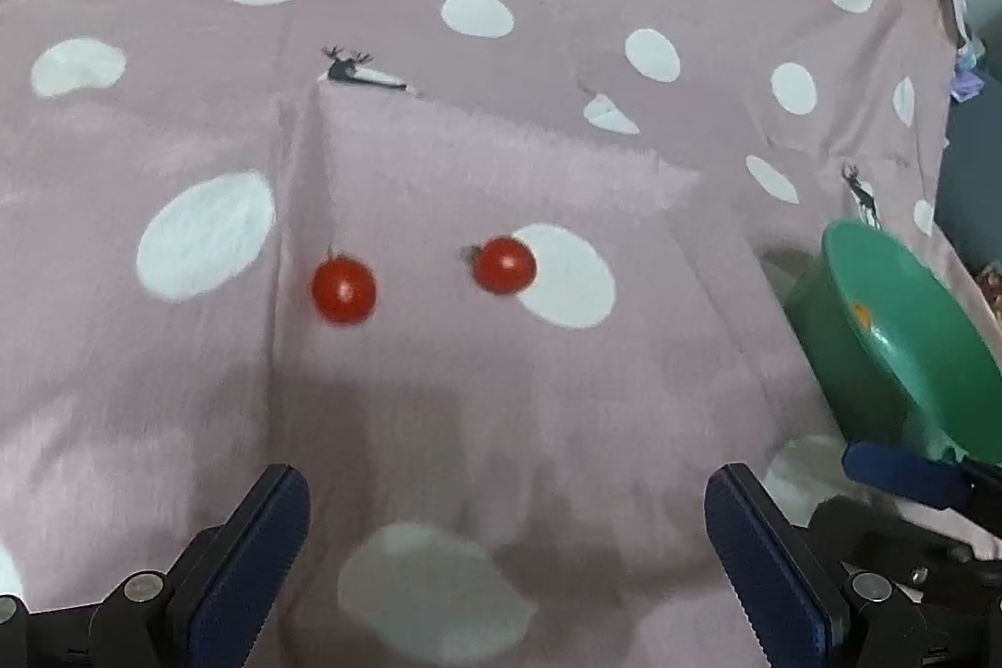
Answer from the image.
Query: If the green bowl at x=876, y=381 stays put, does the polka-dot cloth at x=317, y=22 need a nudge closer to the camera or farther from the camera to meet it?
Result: Closer.
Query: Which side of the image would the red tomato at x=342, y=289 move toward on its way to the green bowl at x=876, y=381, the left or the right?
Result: Right.
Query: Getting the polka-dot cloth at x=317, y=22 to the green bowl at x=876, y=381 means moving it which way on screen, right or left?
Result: Right.
